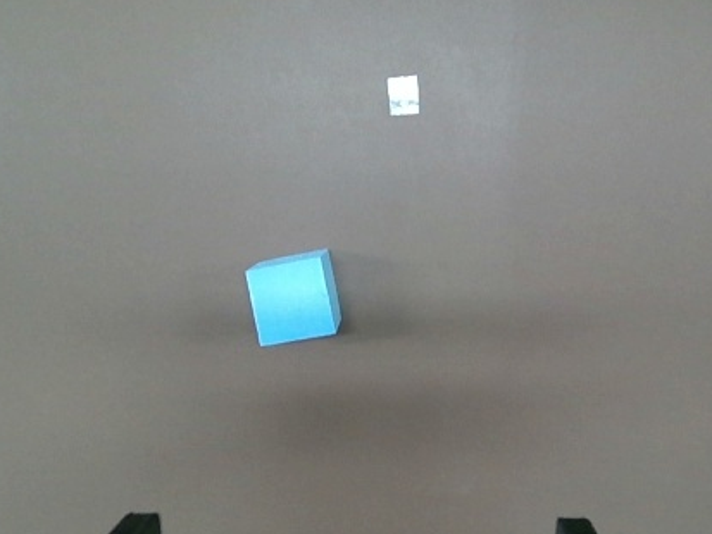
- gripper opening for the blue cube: 68 mm.
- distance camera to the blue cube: 526 mm.
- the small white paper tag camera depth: 543 mm.
